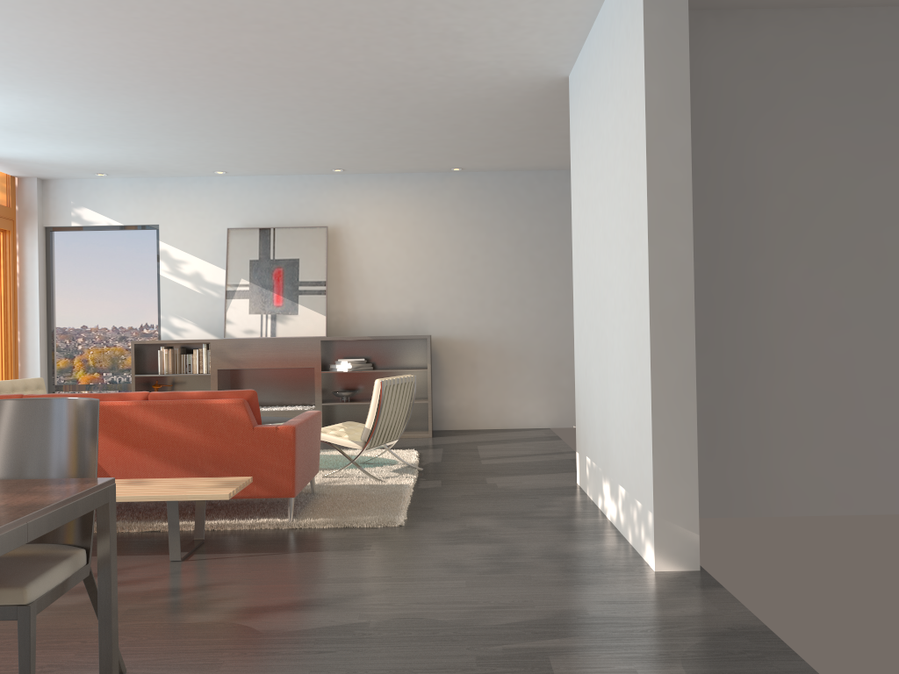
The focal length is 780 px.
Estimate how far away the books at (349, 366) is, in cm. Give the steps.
Edges: (330, 366), (373, 366)
Physical span ≈ 50.4 cm
Span in pixels = 373 − 330 = 43 px
Depth = focal length × physical span ÷ span in pixels = 780 × 50.4 ÷ 43 = 914.2 cm
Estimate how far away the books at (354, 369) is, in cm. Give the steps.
Edges: (329, 369), (373, 367)
Physical span ≈ 51.2 cm
Span in pixels = √((373 − 329)² + (369 − 367)²) = 44 px
Depth = focal length × physical span ÷ span in pixels = 780 × 51.2 ÷ 44 = 907.6 cm
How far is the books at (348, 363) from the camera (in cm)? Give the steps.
Edges: (337, 363), (364, 364)
Physical span ≈ 30.9 cm
Span in pixels = √((364 − 337)² + (364 − 363)²) = 27 px
Depth = focal length × physical span ÷ span in pixels = 780 × 30.9 ÷ 27 = 892.7 cm
